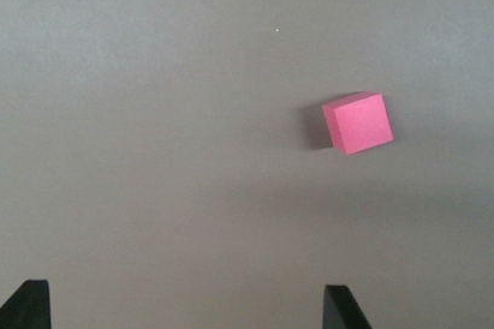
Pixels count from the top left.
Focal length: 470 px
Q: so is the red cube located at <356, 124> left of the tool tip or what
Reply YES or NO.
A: NO
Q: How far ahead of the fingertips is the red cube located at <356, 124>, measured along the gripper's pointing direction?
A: about 0.397 meters
